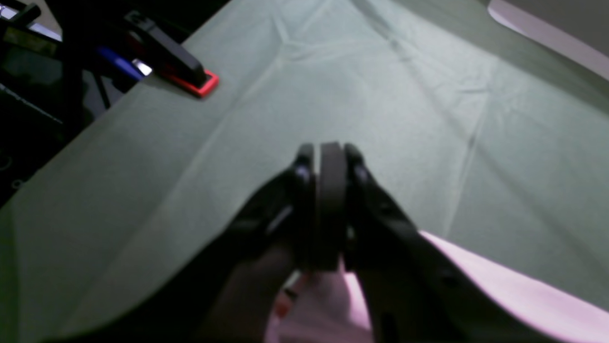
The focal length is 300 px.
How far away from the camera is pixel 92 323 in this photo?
216mm

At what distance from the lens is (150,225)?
25.3cm

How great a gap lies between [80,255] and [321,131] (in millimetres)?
230

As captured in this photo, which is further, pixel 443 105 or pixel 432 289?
pixel 443 105

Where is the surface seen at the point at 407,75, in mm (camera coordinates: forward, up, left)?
(368, 118, -126)

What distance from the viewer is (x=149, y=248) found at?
0.800ft

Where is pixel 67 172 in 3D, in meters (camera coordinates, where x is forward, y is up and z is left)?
(0.268, -0.001, 0.202)

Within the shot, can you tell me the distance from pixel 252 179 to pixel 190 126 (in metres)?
0.083

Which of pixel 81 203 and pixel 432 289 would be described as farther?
pixel 81 203

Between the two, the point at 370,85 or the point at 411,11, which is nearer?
the point at 370,85

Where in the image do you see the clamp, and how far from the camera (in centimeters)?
[194,81], 31.5 centimeters

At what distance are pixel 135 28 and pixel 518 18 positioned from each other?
0.520m

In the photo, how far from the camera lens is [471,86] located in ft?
1.212

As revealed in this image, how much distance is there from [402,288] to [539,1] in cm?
56.5

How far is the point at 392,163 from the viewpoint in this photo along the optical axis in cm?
30.3

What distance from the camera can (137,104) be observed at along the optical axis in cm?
30.9

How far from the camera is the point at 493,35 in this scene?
426 millimetres

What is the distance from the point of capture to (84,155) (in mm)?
277
